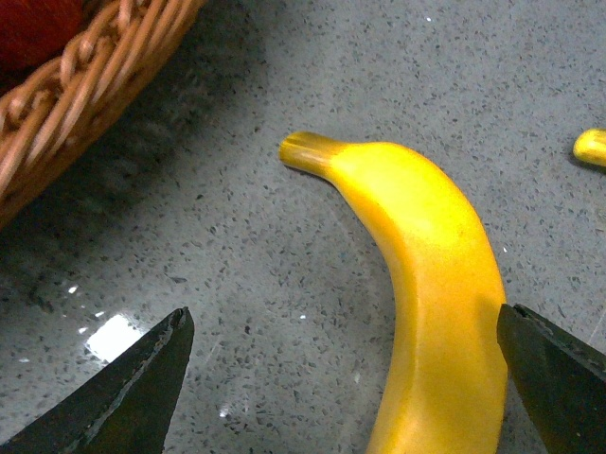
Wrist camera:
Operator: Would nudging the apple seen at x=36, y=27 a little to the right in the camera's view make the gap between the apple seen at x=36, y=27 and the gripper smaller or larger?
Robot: Smaller.
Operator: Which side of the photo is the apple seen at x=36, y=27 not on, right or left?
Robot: Right.
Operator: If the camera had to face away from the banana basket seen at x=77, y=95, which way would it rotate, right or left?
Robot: Right.
